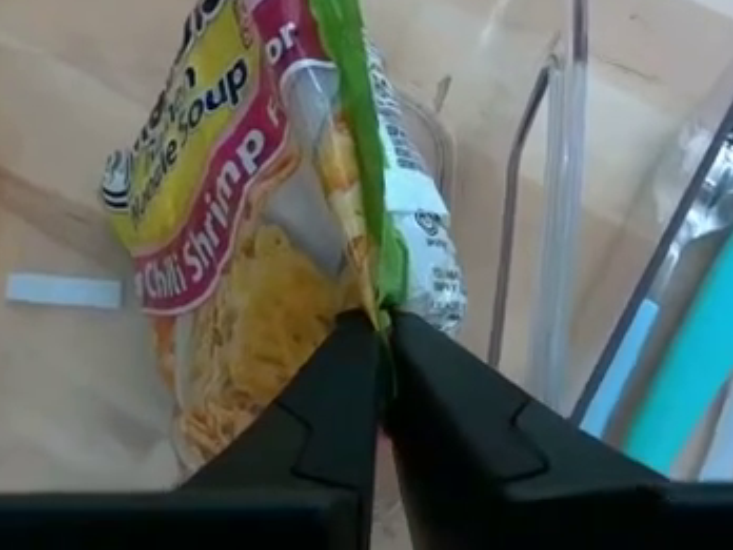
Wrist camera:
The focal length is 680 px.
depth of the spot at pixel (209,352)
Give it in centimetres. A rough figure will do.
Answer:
14 centimetres
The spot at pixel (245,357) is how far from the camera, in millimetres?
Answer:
130 millimetres
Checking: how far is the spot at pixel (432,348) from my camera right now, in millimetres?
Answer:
92 millimetres
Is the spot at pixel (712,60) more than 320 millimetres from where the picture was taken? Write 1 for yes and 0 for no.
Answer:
0
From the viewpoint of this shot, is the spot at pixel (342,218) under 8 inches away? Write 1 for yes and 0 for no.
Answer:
1
